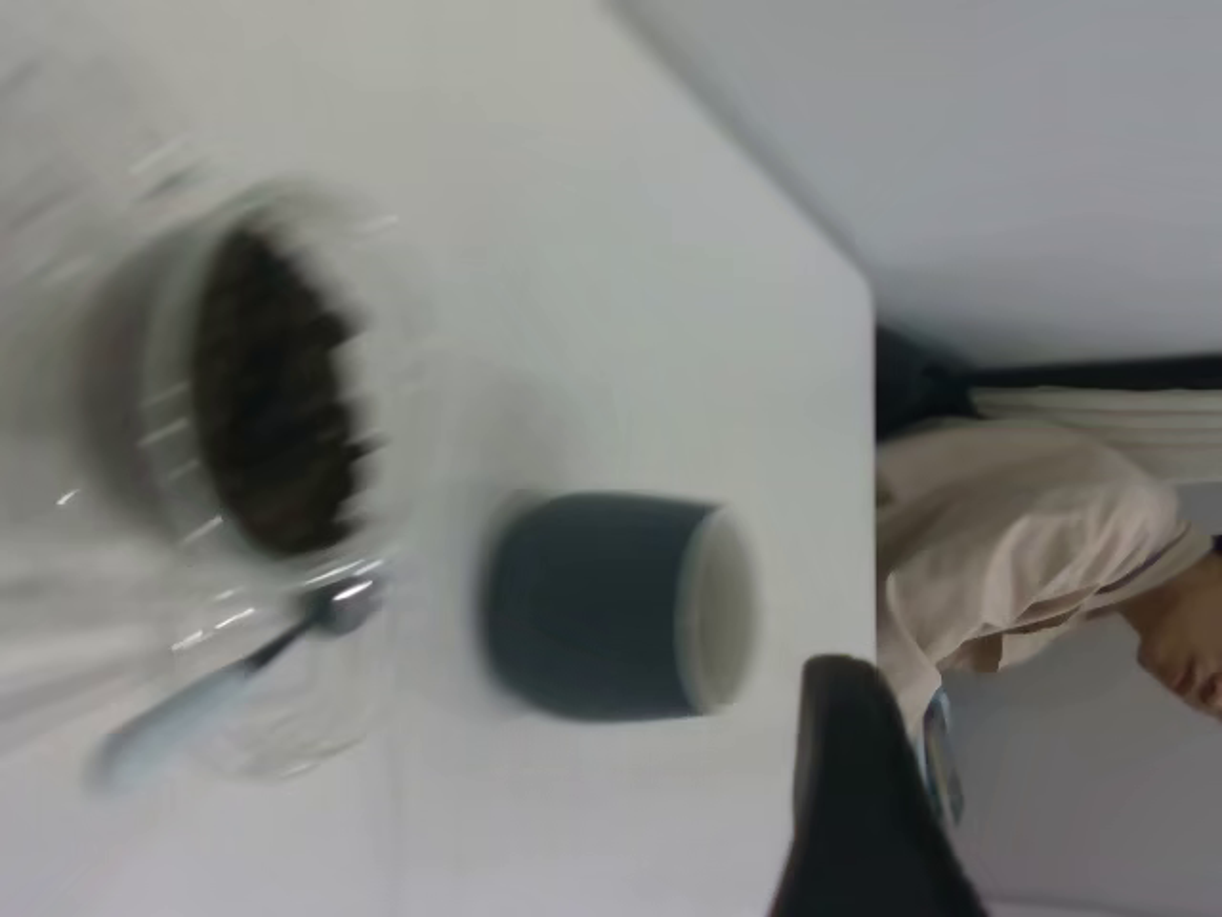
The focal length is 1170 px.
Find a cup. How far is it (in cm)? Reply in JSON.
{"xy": [617, 593], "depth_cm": 43.4}
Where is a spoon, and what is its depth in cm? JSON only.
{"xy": [337, 606], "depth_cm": 38.2}
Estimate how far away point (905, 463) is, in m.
1.142
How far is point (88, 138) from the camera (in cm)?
30.3
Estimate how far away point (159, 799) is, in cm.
32.3
